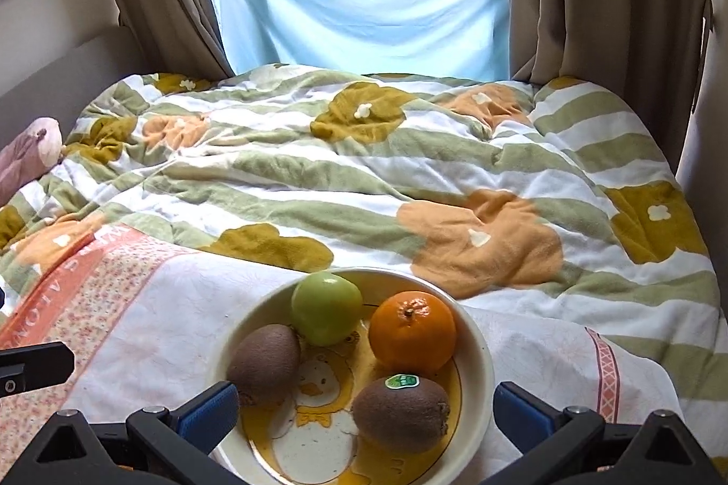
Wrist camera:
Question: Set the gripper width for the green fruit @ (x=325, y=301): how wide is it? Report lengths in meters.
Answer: Approximately 0.052 meters.

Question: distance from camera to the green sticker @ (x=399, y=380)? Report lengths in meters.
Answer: Approximately 0.241 meters.

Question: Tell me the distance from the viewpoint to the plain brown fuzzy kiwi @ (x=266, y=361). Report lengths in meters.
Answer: Approximately 0.266 meters.

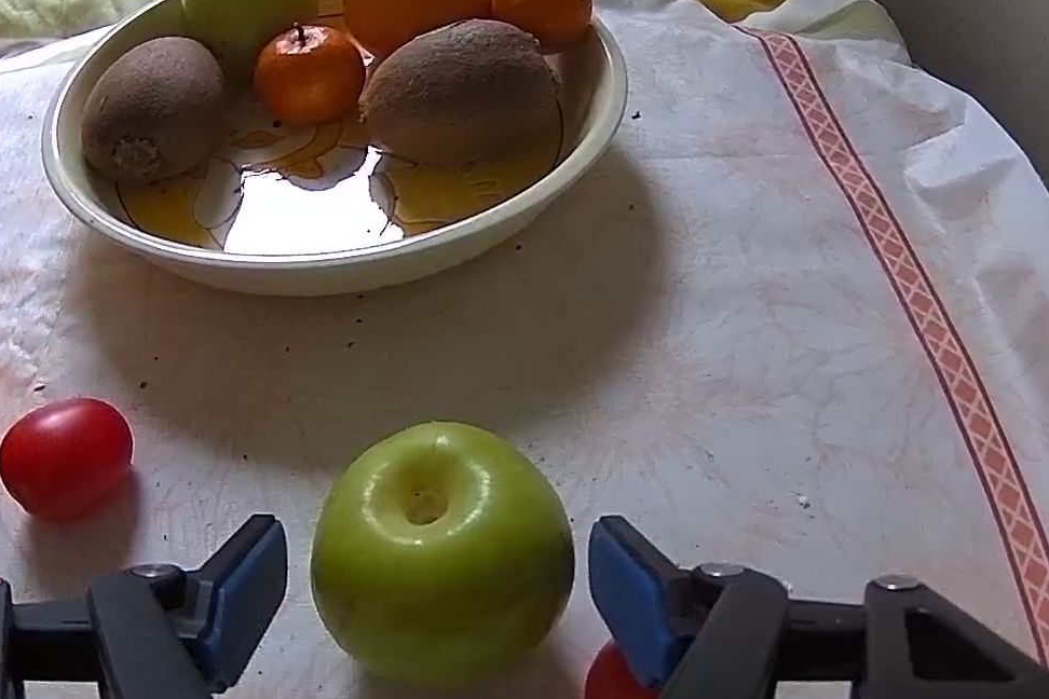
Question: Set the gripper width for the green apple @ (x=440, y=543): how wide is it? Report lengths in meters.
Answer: Approximately 0.044 meters.

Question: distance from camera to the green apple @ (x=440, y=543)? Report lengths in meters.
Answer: Approximately 0.121 meters.

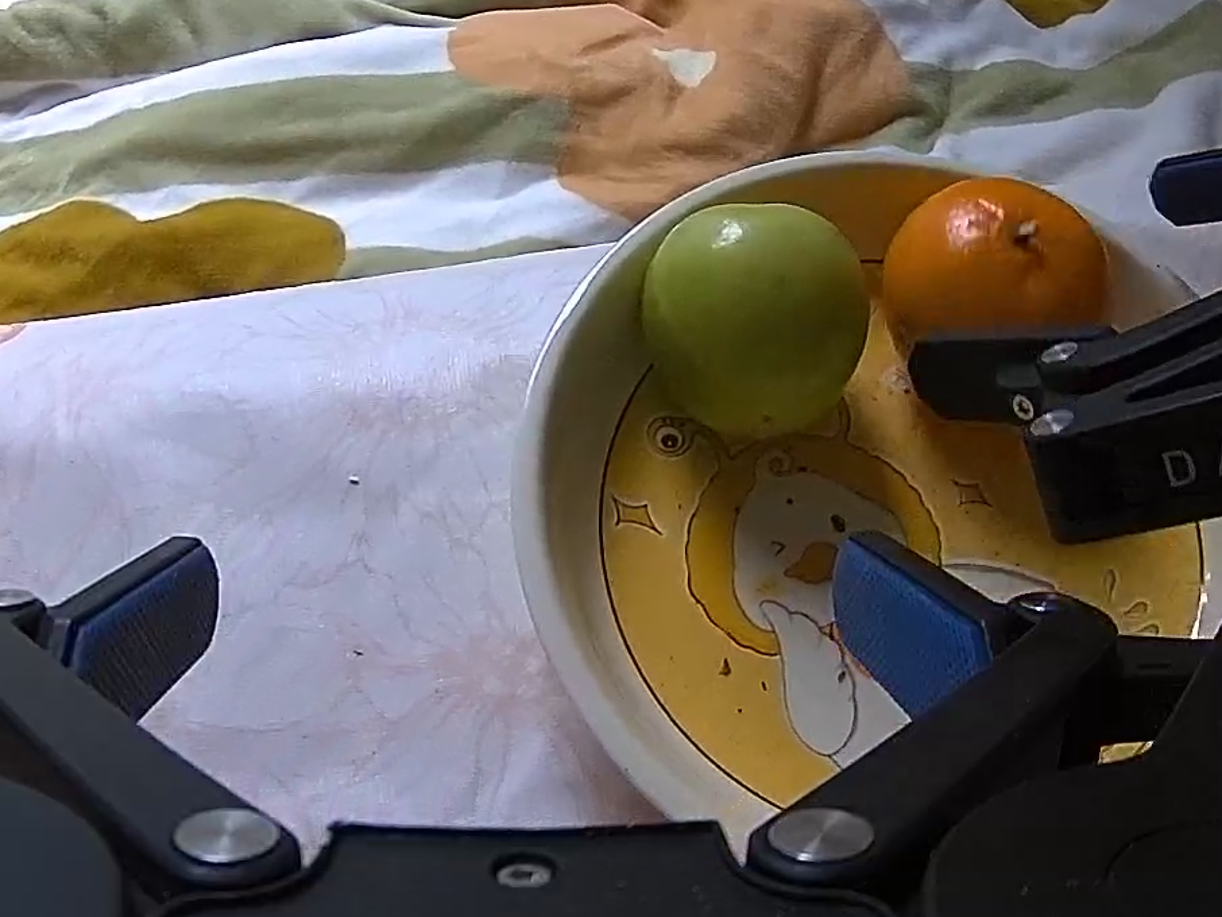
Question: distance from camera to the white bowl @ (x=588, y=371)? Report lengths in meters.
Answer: Approximately 0.238 meters.

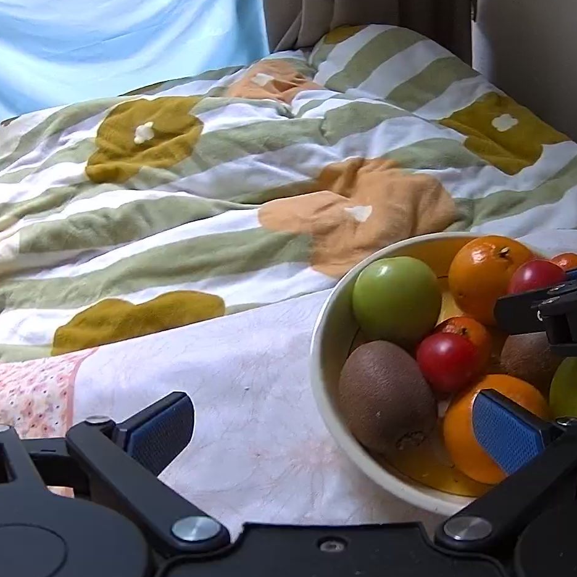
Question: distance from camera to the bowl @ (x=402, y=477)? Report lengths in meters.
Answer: Approximately 0.220 meters.

